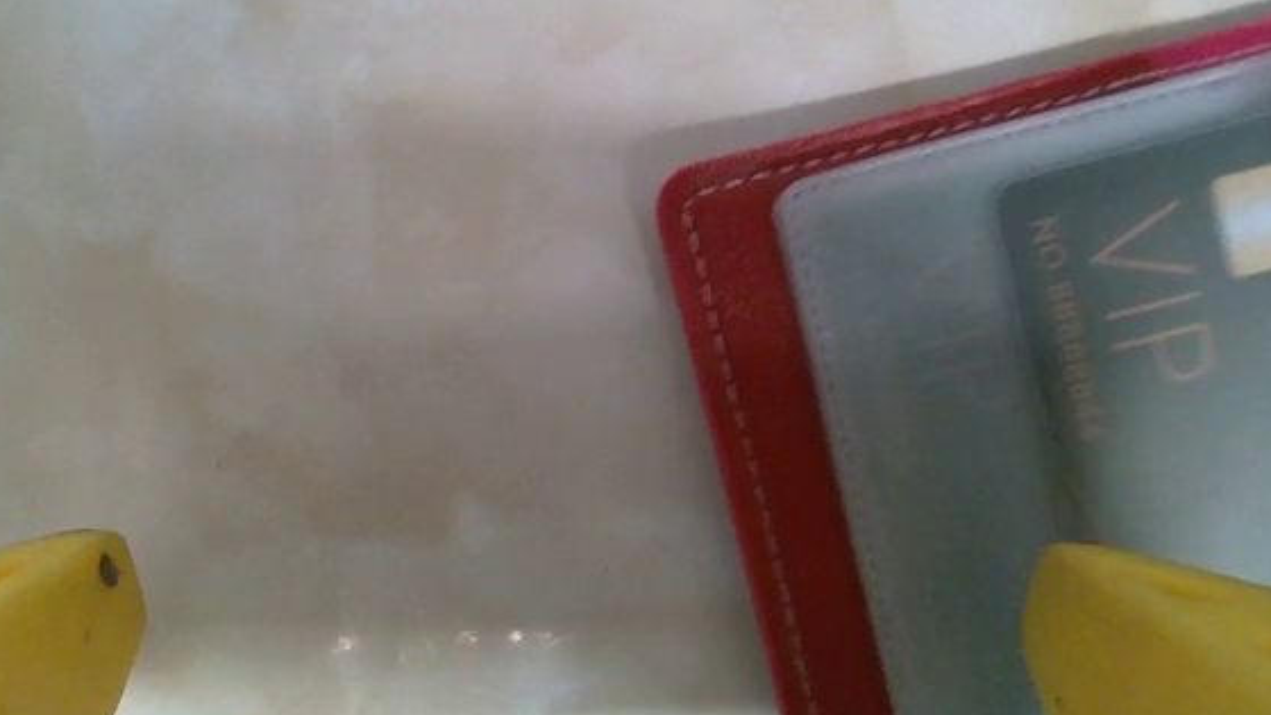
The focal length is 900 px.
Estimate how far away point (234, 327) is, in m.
0.11
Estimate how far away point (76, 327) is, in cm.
10.7
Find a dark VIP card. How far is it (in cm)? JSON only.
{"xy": [1163, 259], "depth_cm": 9.6}
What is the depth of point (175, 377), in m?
0.11
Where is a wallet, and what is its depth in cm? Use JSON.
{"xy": [995, 323], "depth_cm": 9.7}
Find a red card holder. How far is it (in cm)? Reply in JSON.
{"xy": [713, 209], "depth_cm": 9.9}
